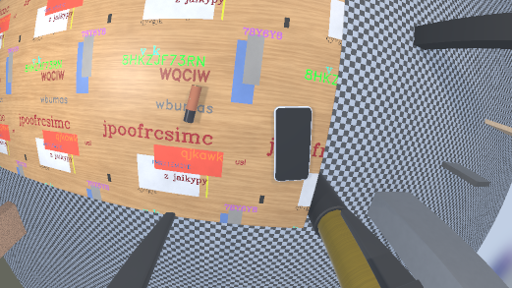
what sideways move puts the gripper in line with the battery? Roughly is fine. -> Left 0.10 m.
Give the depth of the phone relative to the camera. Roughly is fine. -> 0.39 m.
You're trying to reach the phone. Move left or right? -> Right.
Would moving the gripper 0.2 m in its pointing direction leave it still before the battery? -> Yes.
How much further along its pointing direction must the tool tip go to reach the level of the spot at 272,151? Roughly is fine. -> 0.27 m.
